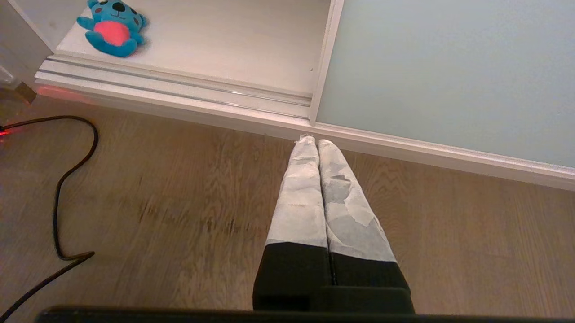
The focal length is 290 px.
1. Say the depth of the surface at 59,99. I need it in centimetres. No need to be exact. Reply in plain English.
Approximately 80 centimetres.
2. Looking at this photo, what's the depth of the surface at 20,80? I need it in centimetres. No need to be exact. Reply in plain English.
Its depth is about 75 centimetres.
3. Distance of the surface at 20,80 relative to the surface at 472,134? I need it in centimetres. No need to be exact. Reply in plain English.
Straight line: 113 centimetres.
